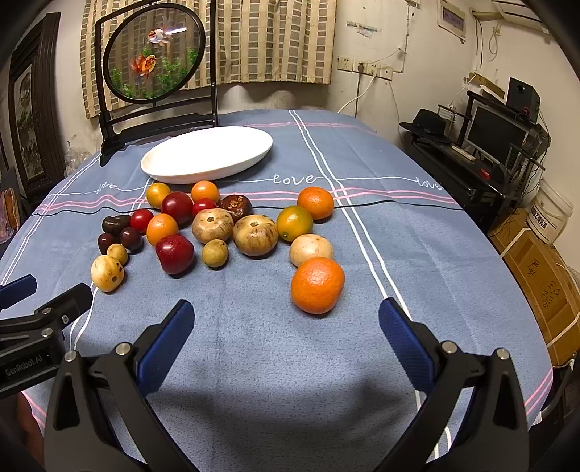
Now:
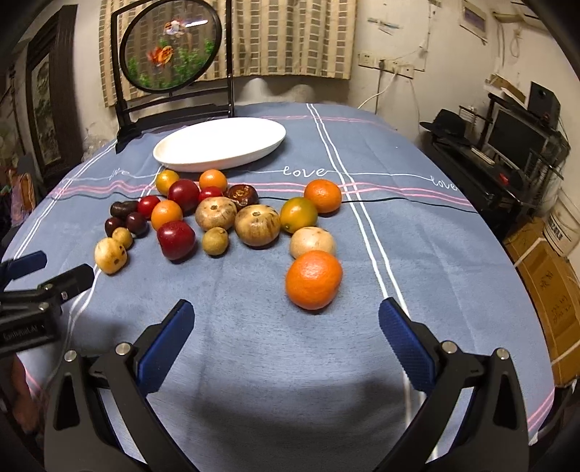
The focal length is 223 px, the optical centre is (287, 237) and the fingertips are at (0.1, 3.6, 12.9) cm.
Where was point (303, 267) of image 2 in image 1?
[308, 274]
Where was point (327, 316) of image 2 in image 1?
[332, 319]
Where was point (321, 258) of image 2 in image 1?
[324, 264]
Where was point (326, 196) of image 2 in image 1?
[319, 203]
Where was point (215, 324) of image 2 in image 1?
[225, 336]
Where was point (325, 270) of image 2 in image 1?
[329, 276]
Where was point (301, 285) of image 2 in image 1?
[307, 291]
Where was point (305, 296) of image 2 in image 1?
[312, 302]
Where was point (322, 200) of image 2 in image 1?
[316, 207]
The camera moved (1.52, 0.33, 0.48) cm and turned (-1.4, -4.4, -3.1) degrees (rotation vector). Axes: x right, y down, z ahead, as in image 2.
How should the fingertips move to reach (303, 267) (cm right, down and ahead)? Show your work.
Same point in image 1: (308, 274)
Lens distortion: small
With the camera's turn undone = (308, 274) rotated by (1.4, 4.4, 3.1) degrees = (323, 270)
Parallax in x = 323 − 303 = 20 px
Pixels from centre = 323 − 287 = 36 px
Depth = (focal length × move right − pixels from centre × move ahead) / parallax = (223 × 1.52 − 36 × 0.48) / 20 = (338.96 − 17.28) / 20 = 321.68 / 20 = 16.1 cm
Right of the camera = (x − centre x) × depth / focal length = (303 − 287) × 16.1 / 223 = 1.2 cm
Down from the camera = (y − centre y) × depth / focal length = (267 − 237) × 16.1 / 223 = 2.2 cm
Offset = (right, down, depth) − fingertips = (1.2, 2.2, 16.1) − (0.1, 3.6, 12.9) = (1.1, -1.4, 3.2) cm
Between the fingers? no
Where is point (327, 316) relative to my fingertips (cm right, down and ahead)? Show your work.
Same point in image 1: (332, 319)
Lens distortion: small
With the camera's turn undone = (332, 319) rotated by (1.4, 4.4, 3.1) degrees = (345, 317)
Parallax in x = 345 − 327 = 18 px
Pixels from centre = 345 − 287 = 58 px
Depth = (focal length × move right − pixels from centre × move ahead) / parallax = (223 × 1.52 − 58 × 0.48) / 18 = (338.96 − 27.84) / 18 = 311.12 / 18 = 17.3 cm
Right of the camera ≈ 3.3 cm
Down from the camera ≈ 6.5 cm
Offset = (right, down, depth) − fingertips = (3.3, 6.5, 17.3) − (0.1, 3.6, 12.9) = (3.2, 2.9, 4.4) cm
Between the fingers? no
